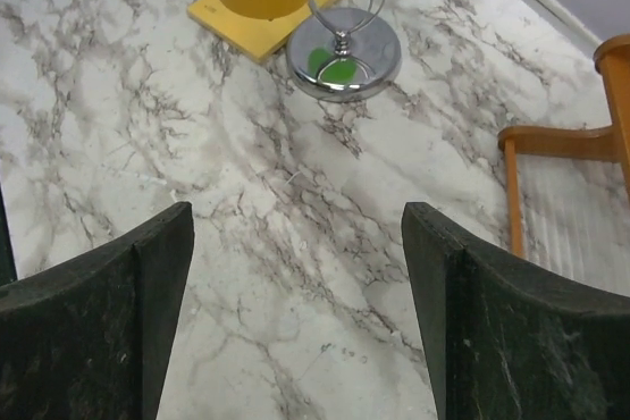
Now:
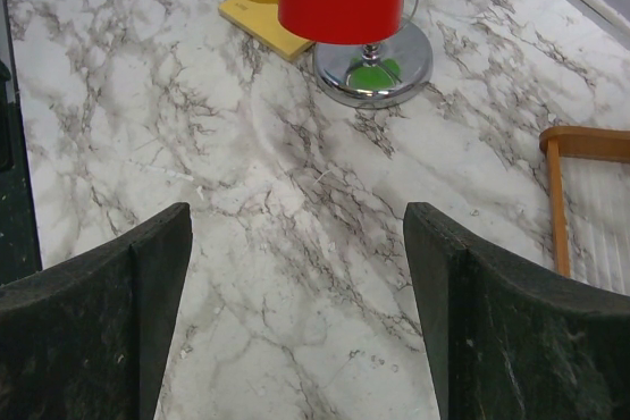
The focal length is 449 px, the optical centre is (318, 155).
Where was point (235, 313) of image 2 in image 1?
[211, 313]
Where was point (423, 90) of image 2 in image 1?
[390, 90]
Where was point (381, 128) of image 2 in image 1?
[349, 129]
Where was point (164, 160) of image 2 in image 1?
[136, 165]
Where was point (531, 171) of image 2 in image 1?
[490, 169]
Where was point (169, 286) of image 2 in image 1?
on the gripper
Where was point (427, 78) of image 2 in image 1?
[393, 77]
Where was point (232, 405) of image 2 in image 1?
[210, 401]
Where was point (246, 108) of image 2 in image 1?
[217, 111]
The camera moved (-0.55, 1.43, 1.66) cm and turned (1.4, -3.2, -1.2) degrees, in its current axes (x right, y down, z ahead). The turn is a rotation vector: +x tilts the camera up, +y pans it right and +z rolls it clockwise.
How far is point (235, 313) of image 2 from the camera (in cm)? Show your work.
Same point in image 1: (211, 313)
Lens distortion: small
Without the rotation = (211, 313) rotated by (-1.4, 3.2, 1.2) degrees = (233, 321)
Disparity in y = 321 - 313 = 8 px, too small to triangulate
Estimated depth ≈ 41.3 cm
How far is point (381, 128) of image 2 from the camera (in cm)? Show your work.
Same point in image 1: (349, 129)
Lens distortion: small
Without the rotation = (349, 129) rotated by (-1.4, 3.2, 1.2) degrees = (375, 141)
Disparity in y = 141 - 128 = 13 px
Pixels from centre = 141 - 155 = -14 px
Depth = (focal length × move down - pixels from centre × move ahead) / disparity = (449 × 1.43 - (-14) × 1.66) / 13 = (642.07 - (-23.24)) / 13 = 665.31 / 13 = 51.2 cm
